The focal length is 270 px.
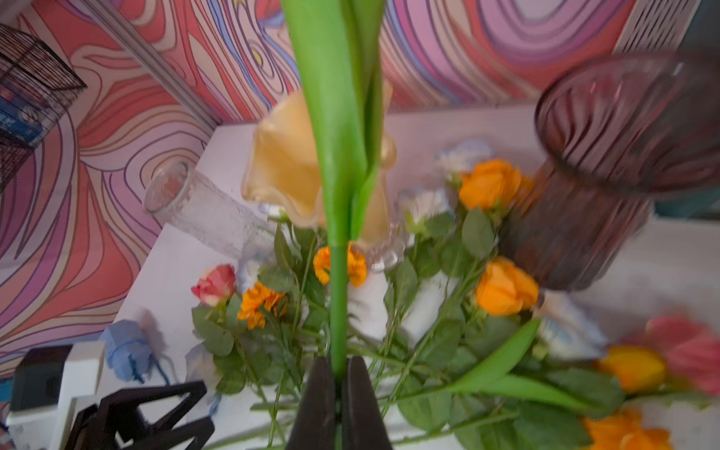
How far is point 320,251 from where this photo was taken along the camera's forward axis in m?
0.39

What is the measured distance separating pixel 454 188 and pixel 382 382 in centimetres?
25.4

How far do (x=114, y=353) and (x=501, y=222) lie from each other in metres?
0.62

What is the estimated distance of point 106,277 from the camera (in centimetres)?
56.3

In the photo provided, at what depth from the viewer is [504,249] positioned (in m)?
0.32

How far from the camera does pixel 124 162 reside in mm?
570

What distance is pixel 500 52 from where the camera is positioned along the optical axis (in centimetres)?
42.1

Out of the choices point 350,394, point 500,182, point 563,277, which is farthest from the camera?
point 500,182

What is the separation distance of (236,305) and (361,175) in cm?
39.7

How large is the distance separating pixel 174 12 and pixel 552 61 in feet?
2.23

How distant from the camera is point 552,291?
303 millimetres

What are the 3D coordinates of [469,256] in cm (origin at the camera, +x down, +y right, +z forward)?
(3.5, 12.9, 32.9)

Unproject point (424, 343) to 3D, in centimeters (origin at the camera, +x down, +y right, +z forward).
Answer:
(12.6, 7.3, 31.3)

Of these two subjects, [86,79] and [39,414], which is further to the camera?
[86,79]

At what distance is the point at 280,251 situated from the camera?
375mm

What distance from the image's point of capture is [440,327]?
31.8cm

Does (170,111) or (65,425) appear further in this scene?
(170,111)

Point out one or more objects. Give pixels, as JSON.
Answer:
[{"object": "purple ribbed vase", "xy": [618, 167]}]
